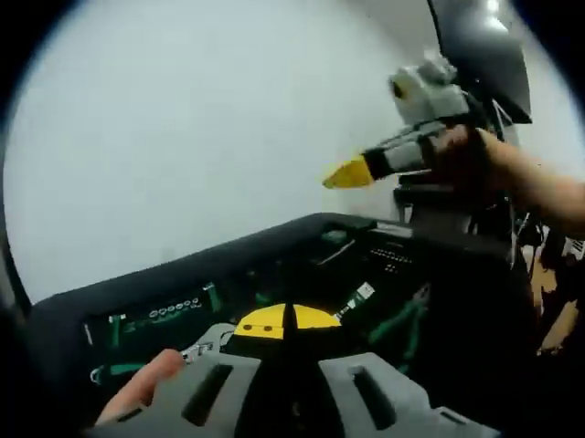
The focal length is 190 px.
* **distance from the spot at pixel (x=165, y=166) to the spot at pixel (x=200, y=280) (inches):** 12.5
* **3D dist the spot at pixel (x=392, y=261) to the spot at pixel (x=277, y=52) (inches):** 29.8
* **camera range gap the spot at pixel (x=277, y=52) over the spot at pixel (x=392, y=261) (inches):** 10.1
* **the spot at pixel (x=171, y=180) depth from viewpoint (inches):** 16.2
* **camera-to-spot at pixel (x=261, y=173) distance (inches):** 22.5
